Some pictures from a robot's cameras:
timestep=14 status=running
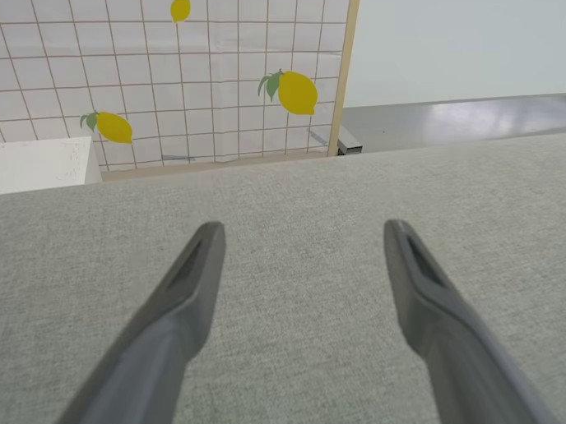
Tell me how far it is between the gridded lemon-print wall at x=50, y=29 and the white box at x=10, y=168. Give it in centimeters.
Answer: Around 22.1 centimetres
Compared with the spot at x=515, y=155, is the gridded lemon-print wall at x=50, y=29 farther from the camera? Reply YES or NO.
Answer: YES
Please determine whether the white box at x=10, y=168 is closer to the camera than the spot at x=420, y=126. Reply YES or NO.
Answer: YES
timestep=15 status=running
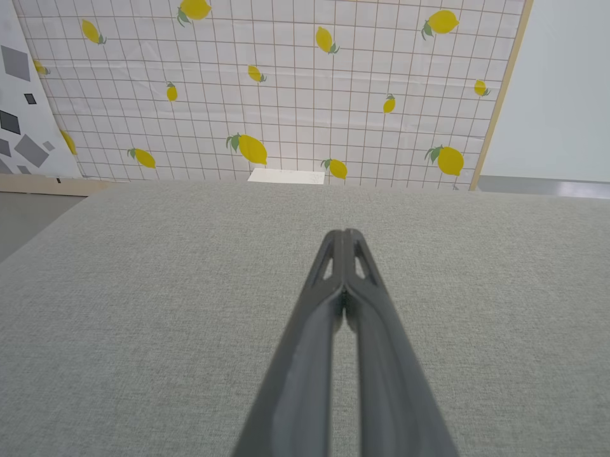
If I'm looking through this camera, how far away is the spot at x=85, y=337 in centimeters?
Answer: Around 24.1 centimetres
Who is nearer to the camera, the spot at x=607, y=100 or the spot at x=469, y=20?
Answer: The spot at x=469, y=20
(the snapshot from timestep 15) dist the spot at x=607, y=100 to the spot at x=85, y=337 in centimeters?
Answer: Around 141.9 centimetres
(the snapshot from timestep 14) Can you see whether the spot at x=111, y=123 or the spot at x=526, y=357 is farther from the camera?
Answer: The spot at x=111, y=123
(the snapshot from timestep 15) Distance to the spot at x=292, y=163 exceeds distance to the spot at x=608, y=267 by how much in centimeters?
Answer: Around 68.4 centimetres
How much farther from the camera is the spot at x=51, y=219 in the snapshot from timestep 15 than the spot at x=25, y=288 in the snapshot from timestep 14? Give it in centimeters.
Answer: 87.8 centimetres
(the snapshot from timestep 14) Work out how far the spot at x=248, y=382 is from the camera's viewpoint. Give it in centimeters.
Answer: Around 13.9 centimetres
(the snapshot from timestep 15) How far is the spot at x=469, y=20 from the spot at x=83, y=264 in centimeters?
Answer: Around 89.7 centimetres
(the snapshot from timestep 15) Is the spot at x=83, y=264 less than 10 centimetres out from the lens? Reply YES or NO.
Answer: NO
